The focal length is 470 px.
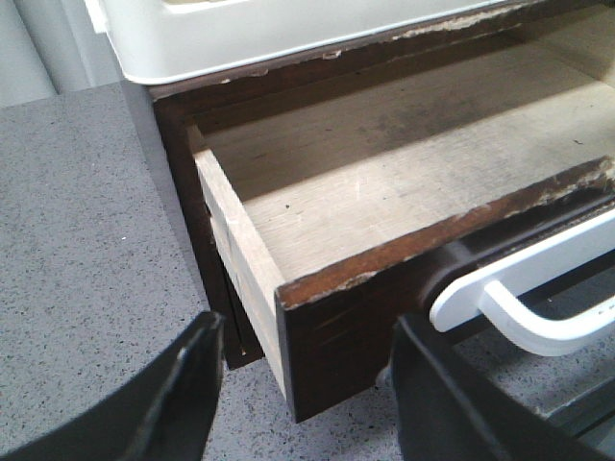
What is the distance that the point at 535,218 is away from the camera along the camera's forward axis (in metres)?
0.168

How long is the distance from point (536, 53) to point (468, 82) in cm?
7.4

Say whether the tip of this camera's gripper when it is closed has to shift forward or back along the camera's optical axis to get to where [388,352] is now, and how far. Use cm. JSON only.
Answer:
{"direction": "forward", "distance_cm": 6.3}

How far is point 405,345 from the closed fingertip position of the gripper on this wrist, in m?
0.026

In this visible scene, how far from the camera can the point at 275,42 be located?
0.684ft

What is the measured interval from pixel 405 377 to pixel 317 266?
148 mm

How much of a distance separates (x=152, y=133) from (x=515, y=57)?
12.17 inches

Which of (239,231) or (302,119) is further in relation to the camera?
(302,119)

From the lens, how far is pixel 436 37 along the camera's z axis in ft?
0.777

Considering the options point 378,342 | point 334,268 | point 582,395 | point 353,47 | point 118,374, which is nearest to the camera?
point 334,268

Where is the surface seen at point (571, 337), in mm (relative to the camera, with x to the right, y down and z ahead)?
(86, 41, 157)

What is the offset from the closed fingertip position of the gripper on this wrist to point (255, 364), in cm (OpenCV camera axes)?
(-3.7, 7.4, 21.6)

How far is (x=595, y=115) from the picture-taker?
33.3cm

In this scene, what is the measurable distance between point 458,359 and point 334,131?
0.837 feet

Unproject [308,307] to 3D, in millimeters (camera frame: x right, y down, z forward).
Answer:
(0, 29, 140)

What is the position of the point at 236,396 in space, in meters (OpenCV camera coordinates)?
(-0.047, 0.123, 0.316)

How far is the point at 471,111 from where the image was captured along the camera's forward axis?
345mm

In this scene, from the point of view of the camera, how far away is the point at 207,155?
220mm

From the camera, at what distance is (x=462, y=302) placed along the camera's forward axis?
6.73 inches

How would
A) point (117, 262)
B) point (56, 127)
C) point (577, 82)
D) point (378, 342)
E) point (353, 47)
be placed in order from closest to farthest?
point (378, 342) < point (353, 47) < point (577, 82) < point (117, 262) < point (56, 127)

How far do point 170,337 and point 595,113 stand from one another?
34.3 cm

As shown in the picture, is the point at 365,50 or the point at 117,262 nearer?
the point at 365,50

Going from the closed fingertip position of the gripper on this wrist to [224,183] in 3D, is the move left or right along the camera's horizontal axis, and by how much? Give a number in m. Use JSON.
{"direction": "left", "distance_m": 0.036}

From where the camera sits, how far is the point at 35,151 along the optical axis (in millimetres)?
547

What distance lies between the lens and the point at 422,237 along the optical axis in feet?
0.502

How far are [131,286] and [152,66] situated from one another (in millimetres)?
245

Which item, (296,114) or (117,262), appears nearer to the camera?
(296,114)
